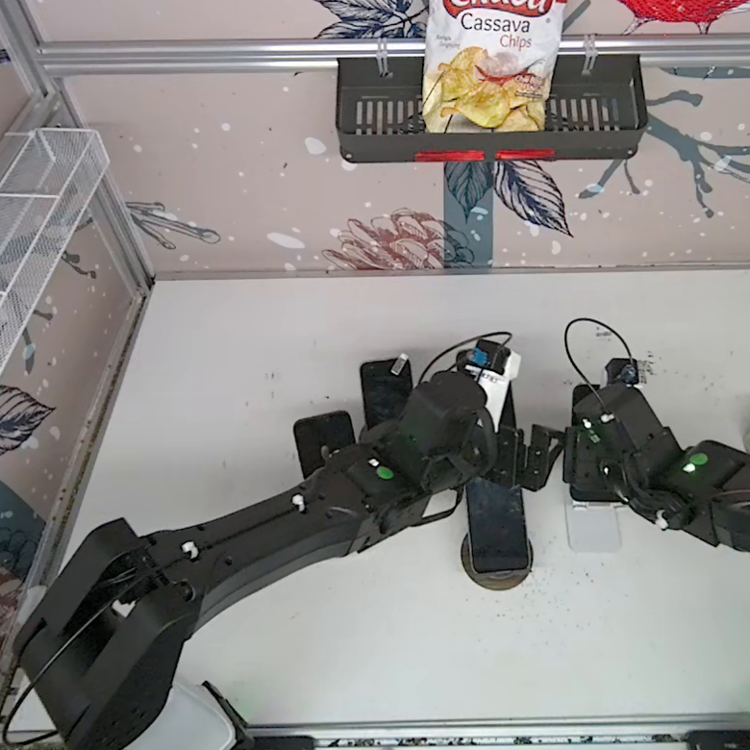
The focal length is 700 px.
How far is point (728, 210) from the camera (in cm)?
119.2
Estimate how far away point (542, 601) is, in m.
0.867
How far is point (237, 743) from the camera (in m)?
0.644
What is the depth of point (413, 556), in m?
0.903
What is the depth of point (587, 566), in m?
0.894
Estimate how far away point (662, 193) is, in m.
1.173
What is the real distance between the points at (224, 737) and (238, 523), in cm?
25.2
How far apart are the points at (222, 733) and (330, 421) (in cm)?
34.4
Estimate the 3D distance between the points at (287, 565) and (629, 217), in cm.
89.5
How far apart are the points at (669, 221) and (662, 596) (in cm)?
63.6
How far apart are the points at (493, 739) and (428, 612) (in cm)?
15.6
